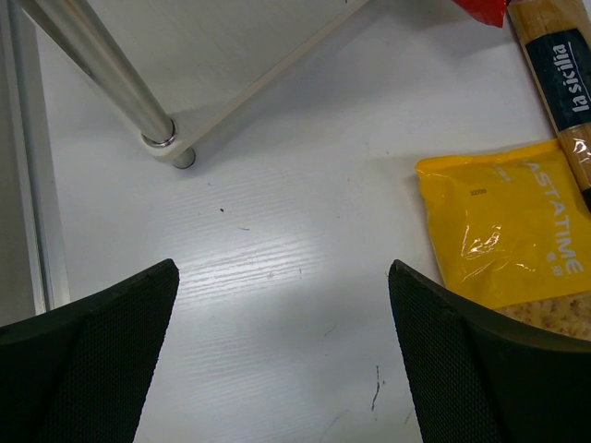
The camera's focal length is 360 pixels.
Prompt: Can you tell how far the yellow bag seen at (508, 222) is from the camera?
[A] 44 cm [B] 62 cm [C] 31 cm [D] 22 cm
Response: [C]

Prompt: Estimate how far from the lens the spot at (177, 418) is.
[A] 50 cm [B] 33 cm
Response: [B]

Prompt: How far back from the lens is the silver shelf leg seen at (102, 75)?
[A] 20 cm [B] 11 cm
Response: [A]

